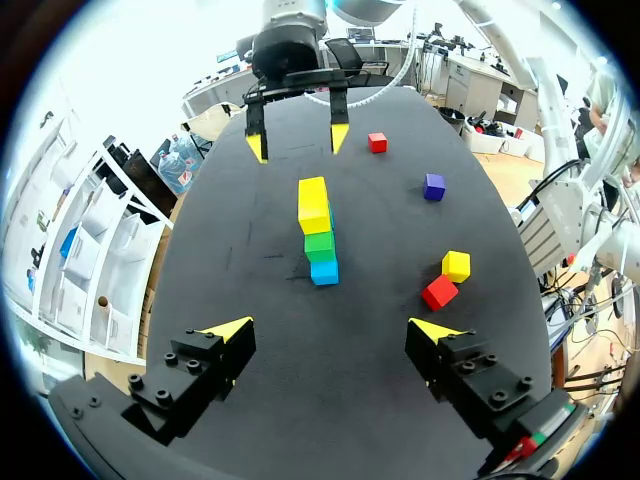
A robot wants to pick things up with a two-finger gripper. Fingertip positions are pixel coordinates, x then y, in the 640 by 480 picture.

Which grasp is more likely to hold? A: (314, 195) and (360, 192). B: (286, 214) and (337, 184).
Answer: B

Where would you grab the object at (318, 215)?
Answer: [[296, 230], [341, 224]]

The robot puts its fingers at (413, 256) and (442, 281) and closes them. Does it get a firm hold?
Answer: No

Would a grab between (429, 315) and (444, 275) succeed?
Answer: No

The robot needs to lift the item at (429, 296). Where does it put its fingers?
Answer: [[419, 278], [453, 310]]

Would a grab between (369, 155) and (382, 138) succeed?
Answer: Yes

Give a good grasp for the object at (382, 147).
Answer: [[364, 147], [389, 145]]

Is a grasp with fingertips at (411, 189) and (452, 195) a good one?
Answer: Yes

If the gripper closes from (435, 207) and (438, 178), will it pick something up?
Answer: Yes

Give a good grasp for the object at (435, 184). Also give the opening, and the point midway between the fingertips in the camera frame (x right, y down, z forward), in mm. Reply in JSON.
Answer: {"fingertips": [[417, 189], [446, 193]], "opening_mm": 53, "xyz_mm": [171, -89, 314]}

